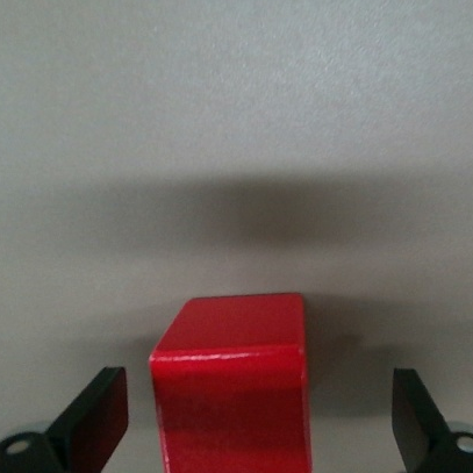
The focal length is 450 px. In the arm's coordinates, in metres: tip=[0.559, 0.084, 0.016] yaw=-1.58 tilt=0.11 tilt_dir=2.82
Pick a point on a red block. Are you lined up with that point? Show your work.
Red block: at (230, 387)
Going straight down, the gripper lands at: (261, 378)
Offset right in the picture ≈ -0.005 m
Offset up in the picture ≈ 0.019 m
Picture right, in the arm's axes = (cos(yaw), sin(yaw)) = (cos(-1.58), sin(-1.58)) = (-0.009, -1.000)
Picture up, in the arm's axes = (-sin(yaw), cos(yaw)) = (1.000, -0.009)
Move = offset right × picture right + offset up × picture up = -0.005 × (-0.009, -1.000) + 0.019 × (1.000, -0.009) = (0.019, 0.005) m
Goal = tip + move = (0.559, 0.084) + (0.019, 0.005) = (0.578, 0.089) m
Length of the move = √(0.019² + 0.005²) = 0.01965 m
Lined up (within 0.02 m)? 0.01965 < 0.02, so yes
